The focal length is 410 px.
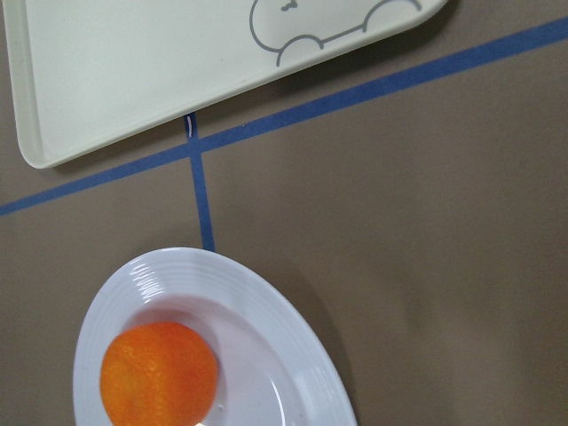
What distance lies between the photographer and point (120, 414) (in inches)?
9.47

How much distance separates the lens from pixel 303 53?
24.6cm

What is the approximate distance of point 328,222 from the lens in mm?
242

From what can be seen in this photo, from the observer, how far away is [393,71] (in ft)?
0.732

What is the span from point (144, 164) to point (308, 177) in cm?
13.9

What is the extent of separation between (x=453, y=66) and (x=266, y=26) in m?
0.118

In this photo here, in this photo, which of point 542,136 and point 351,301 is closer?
point 542,136

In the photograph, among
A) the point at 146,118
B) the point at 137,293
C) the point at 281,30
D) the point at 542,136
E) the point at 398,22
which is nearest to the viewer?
the point at 542,136

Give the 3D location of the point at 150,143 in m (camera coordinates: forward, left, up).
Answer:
(0.310, 0.102, 0.052)

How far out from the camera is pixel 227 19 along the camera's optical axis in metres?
0.273

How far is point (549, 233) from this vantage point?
0.621 ft

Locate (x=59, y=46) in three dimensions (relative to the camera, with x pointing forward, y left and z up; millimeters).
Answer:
(359, 198, 145)

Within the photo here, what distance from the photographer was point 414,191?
21.8 centimetres

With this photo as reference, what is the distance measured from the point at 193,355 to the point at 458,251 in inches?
6.54

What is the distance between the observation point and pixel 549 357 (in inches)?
7.47

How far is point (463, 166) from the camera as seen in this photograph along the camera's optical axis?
207 millimetres

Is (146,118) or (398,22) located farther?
(146,118)

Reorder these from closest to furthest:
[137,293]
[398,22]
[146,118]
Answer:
[398,22]
[137,293]
[146,118]

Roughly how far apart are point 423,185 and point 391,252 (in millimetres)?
40

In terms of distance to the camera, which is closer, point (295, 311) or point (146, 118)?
point (295, 311)

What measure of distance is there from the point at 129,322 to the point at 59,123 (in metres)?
0.194

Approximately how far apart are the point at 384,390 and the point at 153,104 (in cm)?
24.7

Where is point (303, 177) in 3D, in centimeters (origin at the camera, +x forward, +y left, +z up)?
(24.9, -1.1, 2.1)
